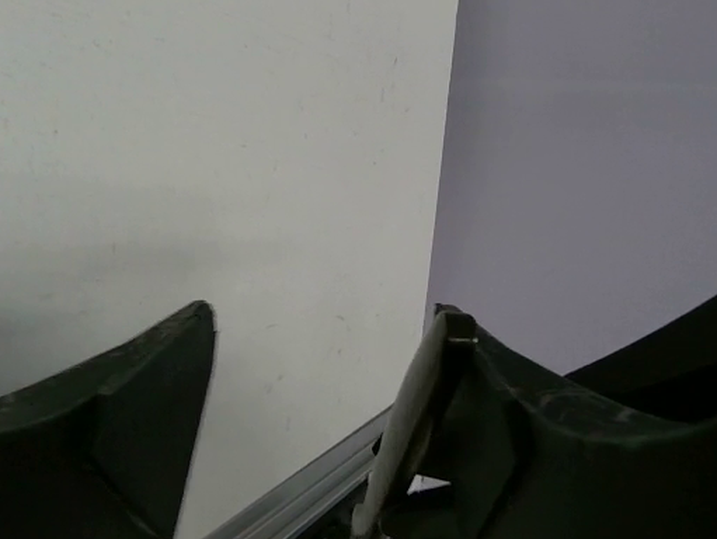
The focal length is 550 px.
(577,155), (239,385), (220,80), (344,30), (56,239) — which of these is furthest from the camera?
(577,155)

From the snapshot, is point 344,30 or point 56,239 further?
point 344,30

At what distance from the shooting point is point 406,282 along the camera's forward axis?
0.69 metres

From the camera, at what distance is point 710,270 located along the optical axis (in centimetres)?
65.7

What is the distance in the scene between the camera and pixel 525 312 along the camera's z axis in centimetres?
76.2

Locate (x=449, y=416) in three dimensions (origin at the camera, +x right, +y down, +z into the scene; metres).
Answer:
(0.021, 0.034, 0.128)

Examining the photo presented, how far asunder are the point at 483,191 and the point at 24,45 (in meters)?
0.62

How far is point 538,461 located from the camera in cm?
7.0

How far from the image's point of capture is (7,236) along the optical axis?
0.832ft

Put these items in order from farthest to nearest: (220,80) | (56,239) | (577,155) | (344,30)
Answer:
(577,155)
(344,30)
(220,80)
(56,239)

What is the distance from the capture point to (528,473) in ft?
0.24

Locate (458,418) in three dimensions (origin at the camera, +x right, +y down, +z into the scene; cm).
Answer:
(2.1, 3.2, 11.8)

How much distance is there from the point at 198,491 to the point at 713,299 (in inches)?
14.66

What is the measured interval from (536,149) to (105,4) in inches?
23.08

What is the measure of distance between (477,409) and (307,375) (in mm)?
430

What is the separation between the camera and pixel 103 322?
0.31m

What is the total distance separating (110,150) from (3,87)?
6.2 cm

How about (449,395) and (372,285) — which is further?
(372,285)

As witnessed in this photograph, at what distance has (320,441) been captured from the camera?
0.56m

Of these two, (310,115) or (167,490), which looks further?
(310,115)

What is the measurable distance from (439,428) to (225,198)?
28.6 cm

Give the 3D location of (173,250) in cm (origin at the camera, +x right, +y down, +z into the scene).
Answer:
(-11.8, -1.2, 34.7)

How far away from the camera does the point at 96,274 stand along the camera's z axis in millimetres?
300
